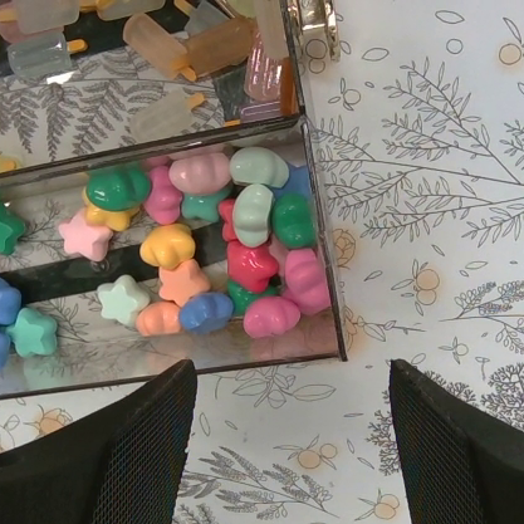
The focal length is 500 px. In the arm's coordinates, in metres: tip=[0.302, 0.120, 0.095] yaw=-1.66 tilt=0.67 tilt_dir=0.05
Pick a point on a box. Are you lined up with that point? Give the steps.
Box: at (101, 352)
Where the gripper would land, going straight down: (307, 326)
Gap right in the picture ≈ -0.103 m
Gap up in the picture ≈ -0.022 m
Picture right, in the arm's axes = (cos(yaw), sin(yaw)) = (cos(-1.66), sin(-1.66)) = (-0.089, -0.996)
Picture up, in the arm's axes = (-sin(yaw), cos(yaw)) = (0.996, -0.089)
Move = gap right × picture right + gap up × picture up = -0.103 × (-0.089, -0.996) + (-0.022) × (0.996, -0.089) = (-0.013, 0.105) m
Target = tip + move = (0.302, 0.120) + (-0.013, 0.105) = (0.289, 0.225) m
Distance to move = √((-0.013)² + 0.105²) = 0.106 m
Lined up (within 0.02 m)? 0.106 ≥ 0.02, so no
